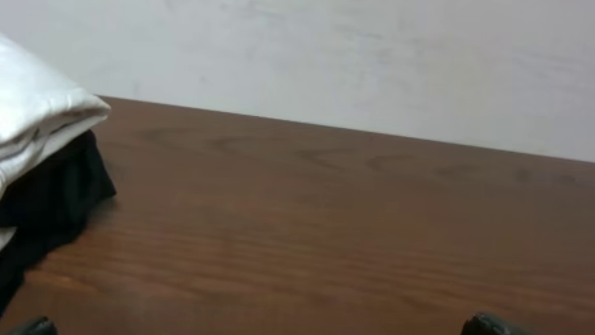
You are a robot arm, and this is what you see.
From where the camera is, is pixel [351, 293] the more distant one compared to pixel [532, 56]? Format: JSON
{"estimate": false}
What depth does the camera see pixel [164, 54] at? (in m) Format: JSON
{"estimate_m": 0.564}
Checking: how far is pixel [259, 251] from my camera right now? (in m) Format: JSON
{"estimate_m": 0.373}
